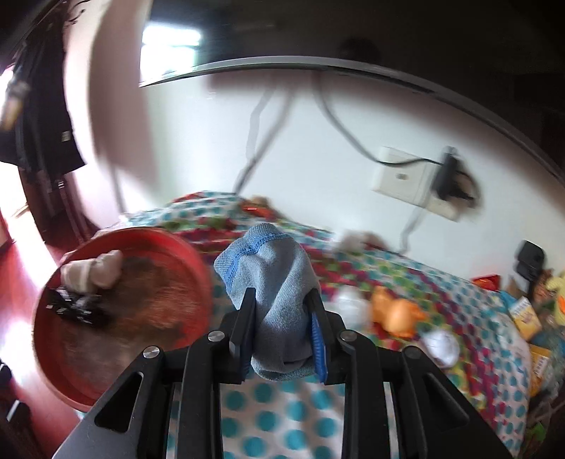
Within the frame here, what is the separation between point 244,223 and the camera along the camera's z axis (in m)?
0.45

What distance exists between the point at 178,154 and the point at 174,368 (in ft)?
1.94

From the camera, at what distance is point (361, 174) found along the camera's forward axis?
0.36 m

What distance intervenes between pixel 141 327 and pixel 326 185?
39.6 centimetres

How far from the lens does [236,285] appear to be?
0.12 m

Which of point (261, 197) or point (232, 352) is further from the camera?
point (261, 197)

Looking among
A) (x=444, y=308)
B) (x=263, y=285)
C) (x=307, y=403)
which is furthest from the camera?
(x=444, y=308)

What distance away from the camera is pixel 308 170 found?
405 millimetres

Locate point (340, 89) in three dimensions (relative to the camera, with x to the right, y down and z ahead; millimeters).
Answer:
(100, -255, 296)

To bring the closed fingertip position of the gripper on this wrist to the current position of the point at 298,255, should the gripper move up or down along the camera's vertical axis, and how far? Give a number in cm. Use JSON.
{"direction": "up", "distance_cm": 2.7}

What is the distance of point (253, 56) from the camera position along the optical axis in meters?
0.23

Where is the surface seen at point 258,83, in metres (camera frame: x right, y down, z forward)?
(-0.045, -0.303, 0.342)

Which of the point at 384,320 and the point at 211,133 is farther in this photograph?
the point at 211,133

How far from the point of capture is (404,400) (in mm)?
47

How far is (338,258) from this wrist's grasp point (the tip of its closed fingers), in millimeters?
279

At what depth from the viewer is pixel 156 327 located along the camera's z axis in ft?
0.79

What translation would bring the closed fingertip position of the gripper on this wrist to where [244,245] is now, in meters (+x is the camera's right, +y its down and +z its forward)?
(-0.025, -0.033, 0.010)

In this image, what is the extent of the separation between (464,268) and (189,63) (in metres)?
0.68

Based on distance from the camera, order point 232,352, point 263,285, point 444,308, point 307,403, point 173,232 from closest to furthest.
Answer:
1. point 232,352
2. point 263,285
3. point 307,403
4. point 444,308
5. point 173,232

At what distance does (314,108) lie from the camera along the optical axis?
0.33m

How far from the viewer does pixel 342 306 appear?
25.8cm

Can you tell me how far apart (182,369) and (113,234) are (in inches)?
15.54

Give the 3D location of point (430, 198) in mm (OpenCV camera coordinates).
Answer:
(267, -73, 318)

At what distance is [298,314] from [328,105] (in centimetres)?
35.7

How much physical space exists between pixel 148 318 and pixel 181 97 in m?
0.50

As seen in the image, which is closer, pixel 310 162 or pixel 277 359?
pixel 277 359

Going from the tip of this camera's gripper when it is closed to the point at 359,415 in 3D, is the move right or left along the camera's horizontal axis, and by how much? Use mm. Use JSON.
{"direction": "right", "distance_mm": 19}
